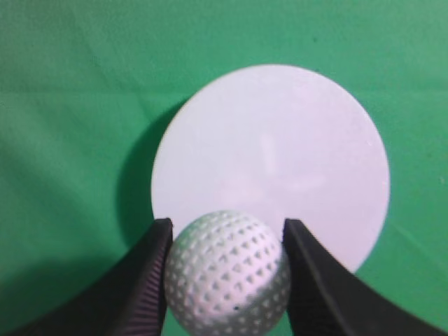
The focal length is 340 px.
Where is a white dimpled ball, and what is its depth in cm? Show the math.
Pixel: (228, 271)
Endpoints: (165, 273), (289, 273)
Size in the image = 289 - 165 = 124 px
Real size ≈ 3.6 cm
Distance from the camera = focal length * real size / size in the image = 340 * 3.6 / 124 = 9.9 cm
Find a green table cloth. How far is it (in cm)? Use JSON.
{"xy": [69, 140], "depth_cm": 18.3}
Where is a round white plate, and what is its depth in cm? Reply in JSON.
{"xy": [280, 140], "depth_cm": 17.0}
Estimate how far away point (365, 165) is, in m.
0.173
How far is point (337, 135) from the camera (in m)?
0.171
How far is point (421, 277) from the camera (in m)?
0.178
